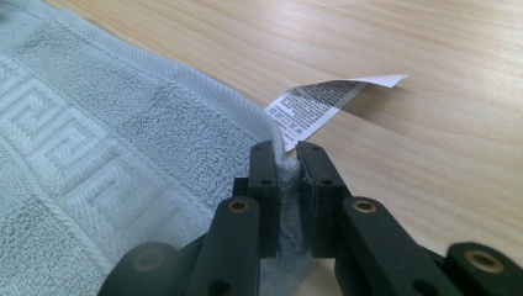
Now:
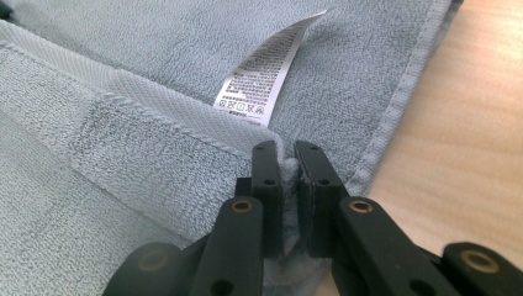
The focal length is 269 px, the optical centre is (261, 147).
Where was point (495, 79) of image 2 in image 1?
[502, 80]
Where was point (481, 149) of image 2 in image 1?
[488, 139]
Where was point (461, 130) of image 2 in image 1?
[470, 122]
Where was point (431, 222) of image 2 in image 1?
[441, 199]
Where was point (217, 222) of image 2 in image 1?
on the gripper
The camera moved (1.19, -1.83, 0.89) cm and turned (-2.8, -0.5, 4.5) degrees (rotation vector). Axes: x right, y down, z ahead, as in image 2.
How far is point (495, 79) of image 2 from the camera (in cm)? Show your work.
In image 1: (502, 80)
Lens distortion: small
Without the rotation = (502, 80) rotated by (2.8, 0.5, -4.5) degrees = (503, 46)
Parallax in y = 46 - 79 = -33 px
Pixels from centre = 46 - 147 = -101 px
Depth = (focal length * move down - pixels from centre * move ahead) / parallax = (269 * (-1.83) - (-101) * 0.89) / (-33) = (-492.27 - (-89.89)) / (-33) = -402.38 / (-33) = 12.2 cm
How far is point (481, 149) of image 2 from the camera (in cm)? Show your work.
In image 1: (488, 139)
Lens distortion: small
Without the rotation = (488, 139) rotated by (2.8, 0.5, -4.5) degrees = (491, 108)
Parallax in y = 108 - 149 = -41 px
Pixels from centre = 108 - 147 = -39 px
Depth = (focal length * move down - pixels from centre * move ahead) / parallax = (269 * (-1.83) - (-39) * 0.89) / (-41) = (-492.27 - (-34.71)) / (-41) = -457.56 / (-41) = 11.2 cm
